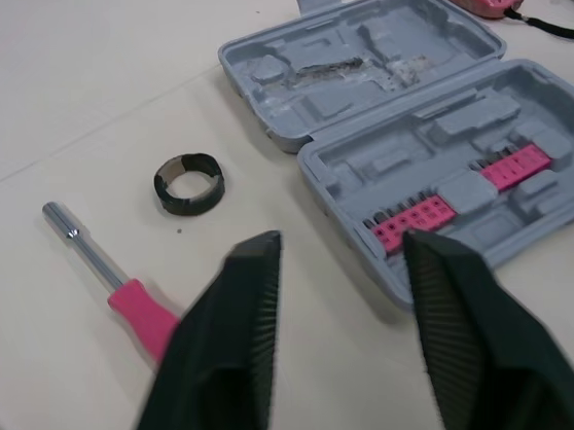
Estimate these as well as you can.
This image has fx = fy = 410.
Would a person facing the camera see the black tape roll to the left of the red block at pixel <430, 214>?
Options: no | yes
no
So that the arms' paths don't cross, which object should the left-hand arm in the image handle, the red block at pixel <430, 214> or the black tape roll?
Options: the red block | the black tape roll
the black tape roll
